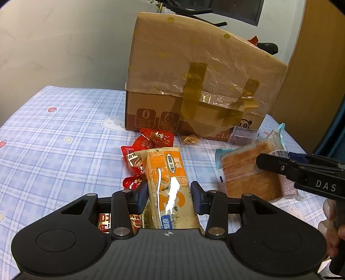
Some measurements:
**which is nearer, the spot at (272, 71) or the checked bedsheet seen at (65, 121)**
spot at (272, 71)

**Camera distance of the spot at (230, 111), in cm? Roughly is fine.**
29

**Report the depth value at the orange packet seen at (166, 178). (Unit: cm) Roughly is fine.**
14

**Is the spot at (38, 157) or the spot at (258, 101) the nearer one?**
spot at (38, 157)

**I'm trying to figure out how much farther back the spot at (217, 23) is than the taped cardboard box seen at (194, 86). Any idea, in cm? Roughly is fine.**
80

**How far back from the lens is the spot at (224, 108), in cm? Roughly is fine.**
29

**At what distance from the camera does the spot at (130, 192) appear, in cm? Roughly is fine.**
10

